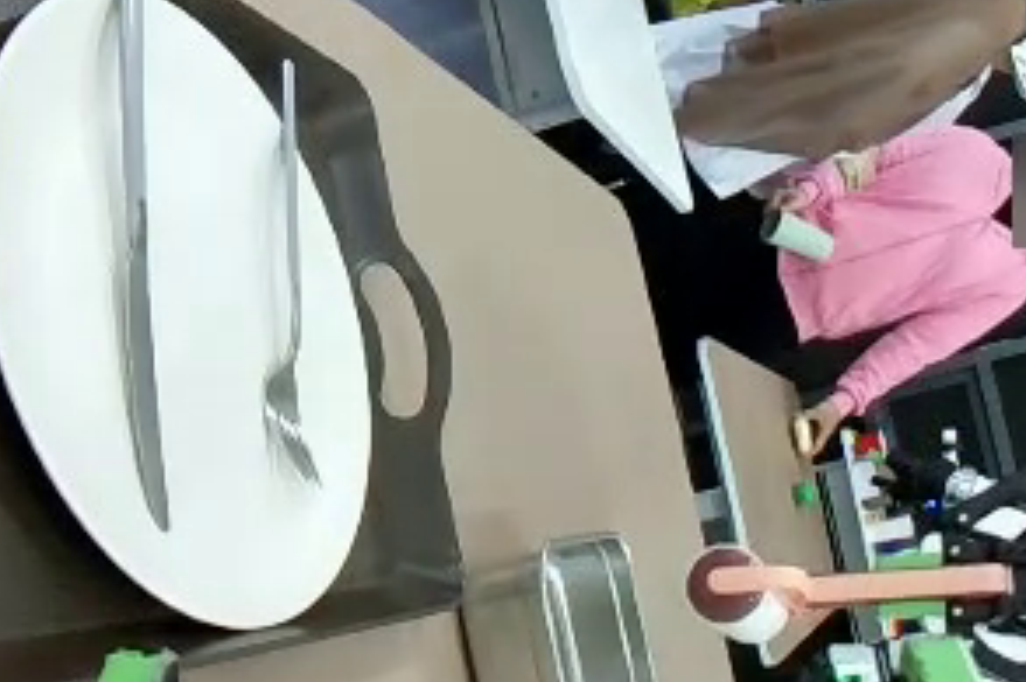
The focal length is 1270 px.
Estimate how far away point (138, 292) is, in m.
0.446
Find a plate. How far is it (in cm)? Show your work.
Location: (173, 309)
Opposite edges: (48, 2), (294, 616)
Apparent size = √((294 - 48)² + (616 - 2)²) = 661 px
True size ≈ 24.9 cm
Depth = focal length × true size / apparent size = 1270 × 24.9 / 661 = 47.8 cm
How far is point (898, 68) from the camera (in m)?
2.056
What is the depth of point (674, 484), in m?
1.241
